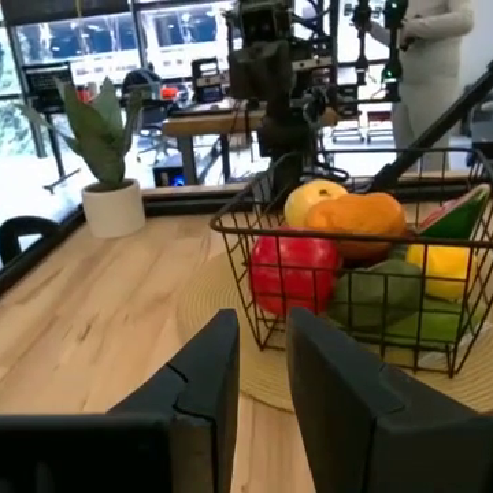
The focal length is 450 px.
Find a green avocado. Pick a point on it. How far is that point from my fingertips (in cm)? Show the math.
Where the fingertips would meet: pixel (260, 328), depth ≈ 11.0 cm
Green avocado: pixel (362, 308), depth ≈ 34.9 cm
Forward = object depth - fingertip depth = 34.9 - 11.0 = 23.9 cm
Right of the fingertips ≈ 10.3 cm
Down from the fingertips ≈ 2.6 cm
Distance = sqrt(forward^2 + right^2 + down^2) = sqrt(23.9^2 + 10.3^2 + 2.6^2) = 26.2 cm
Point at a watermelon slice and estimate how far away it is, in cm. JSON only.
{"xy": [451, 223], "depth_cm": 40.4}
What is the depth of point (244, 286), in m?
0.521
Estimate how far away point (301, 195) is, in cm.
49.3
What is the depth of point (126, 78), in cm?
386.6
